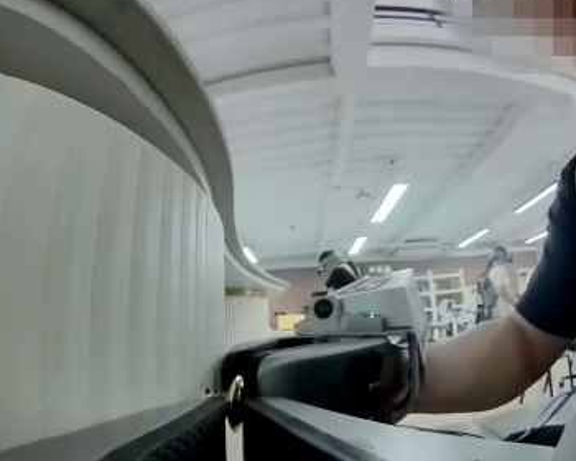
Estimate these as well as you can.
pixel (x=418, y=246) depth estimate ... 5.81 meters
pixel (x=372, y=303) distance from lens ... 0.19 meters
farther of pixel (x=341, y=147) and pixel (x=255, y=93) ... pixel (x=341, y=147)
estimated depth of pixel (x=329, y=172) ... 3.62 meters
